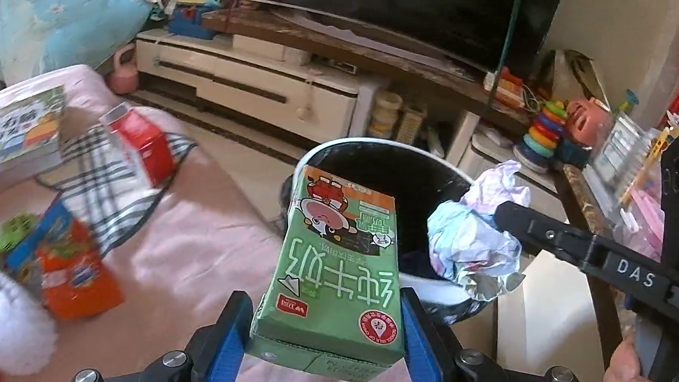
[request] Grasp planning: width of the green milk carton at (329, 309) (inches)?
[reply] 1.8 inches
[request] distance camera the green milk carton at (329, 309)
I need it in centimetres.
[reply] 9.9 centimetres
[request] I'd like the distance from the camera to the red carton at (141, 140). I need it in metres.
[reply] 0.236 metres
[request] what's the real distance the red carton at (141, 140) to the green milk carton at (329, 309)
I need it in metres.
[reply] 0.227 metres
